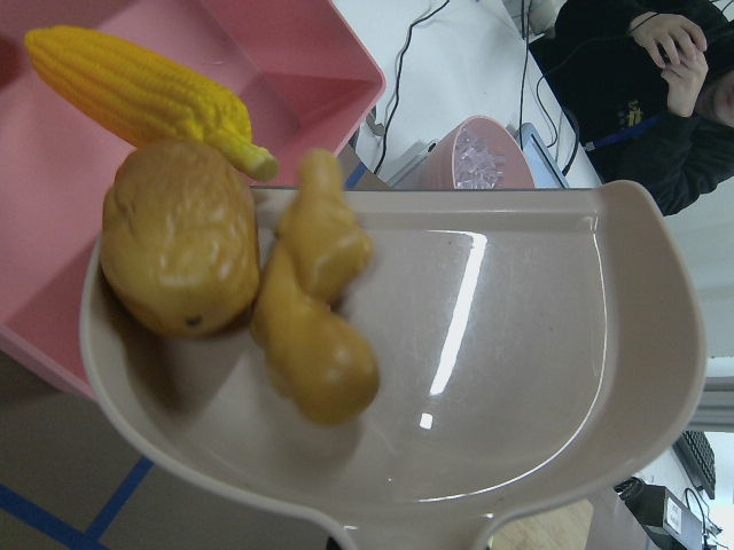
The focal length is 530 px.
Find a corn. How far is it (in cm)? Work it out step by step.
Location: (143, 96)
Opposite edges: (132, 143), (171, 60)
Apparent size = √((171 - 132)² + (143 - 60)²) = 92 px
Physical size ≈ 4.8 cm
Depth = focal length · physical size / apparent size = 530 · 4.8 / 92 = 27.7 cm
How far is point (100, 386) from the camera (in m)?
0.174
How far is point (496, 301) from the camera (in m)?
0.235
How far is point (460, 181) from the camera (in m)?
0.684
